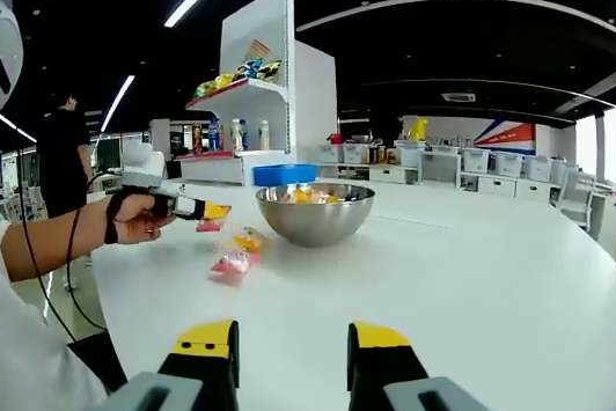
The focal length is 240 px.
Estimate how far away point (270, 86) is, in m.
1.174
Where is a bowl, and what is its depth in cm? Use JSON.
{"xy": [316, 213], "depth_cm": 32.3}
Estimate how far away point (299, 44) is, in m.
2.909
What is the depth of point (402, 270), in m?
0.308
